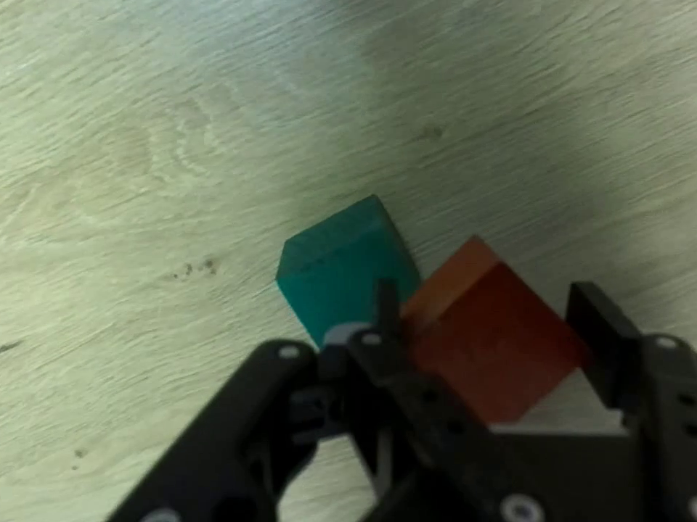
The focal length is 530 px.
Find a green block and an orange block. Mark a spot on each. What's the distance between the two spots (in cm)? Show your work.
Green block: at (345, 254), depth ≈ 21.2 cm
Orange block: at (490, 338), depth ≈ 15.0 cm
Offset in the image plane ≈ 5.1 cm
Depth offset = 21.2 − 15.0 = 6.2 cm
Straight-line distance = √(offset in the image plane² + depth offset²) = √(5.1² + 6.2²) = 8.0 cm
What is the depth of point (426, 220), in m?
0.27
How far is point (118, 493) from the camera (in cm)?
31.3
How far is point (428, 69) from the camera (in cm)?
24.0
